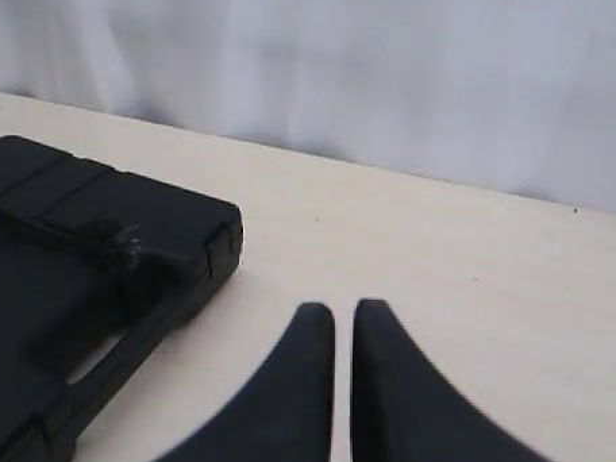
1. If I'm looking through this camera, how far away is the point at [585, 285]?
0.553 meters
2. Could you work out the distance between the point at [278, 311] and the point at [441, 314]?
0.122 meters
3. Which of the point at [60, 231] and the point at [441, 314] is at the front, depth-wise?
the point at [60, 231]
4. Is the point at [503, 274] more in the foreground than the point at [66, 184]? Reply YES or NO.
NO
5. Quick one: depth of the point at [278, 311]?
0.487 meters
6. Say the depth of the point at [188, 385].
0.420 meters
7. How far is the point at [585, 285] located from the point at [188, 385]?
0.335 meters
